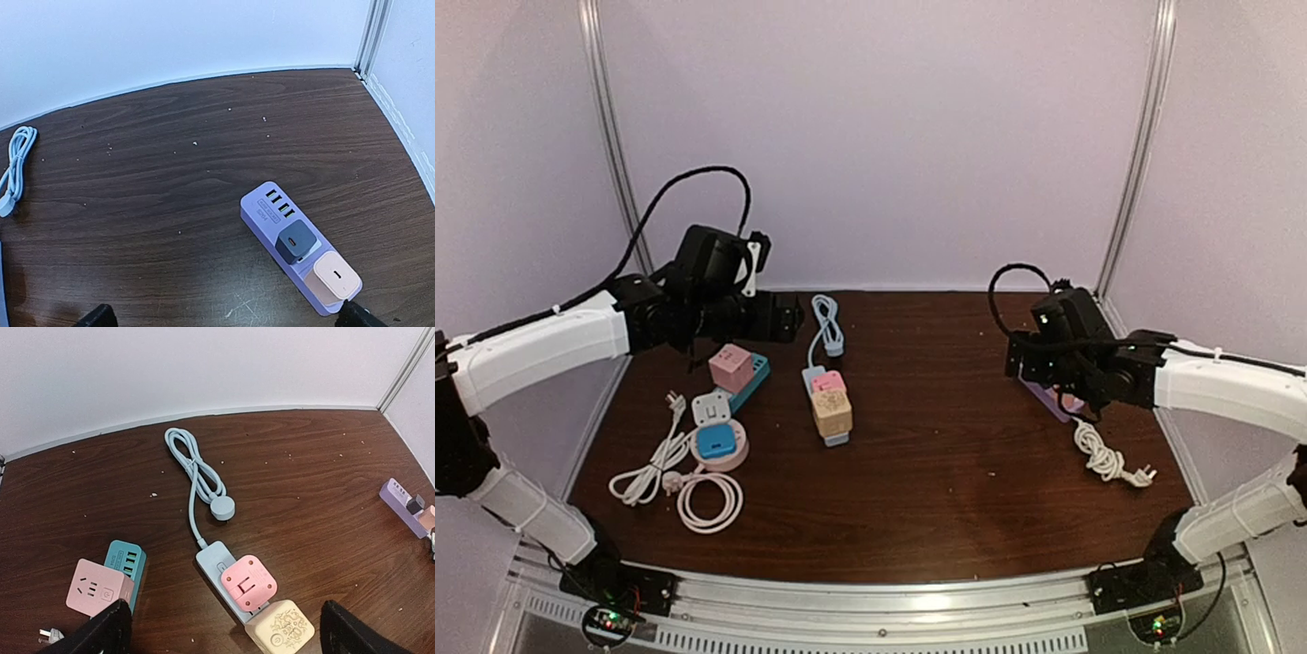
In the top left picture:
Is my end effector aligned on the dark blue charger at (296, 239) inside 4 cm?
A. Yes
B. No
B
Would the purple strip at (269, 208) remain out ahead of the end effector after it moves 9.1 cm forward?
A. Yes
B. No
A
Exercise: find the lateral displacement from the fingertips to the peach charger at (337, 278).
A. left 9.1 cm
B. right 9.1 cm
B
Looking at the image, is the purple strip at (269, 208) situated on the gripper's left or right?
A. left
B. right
B
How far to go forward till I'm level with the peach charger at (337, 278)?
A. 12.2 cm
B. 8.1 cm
B
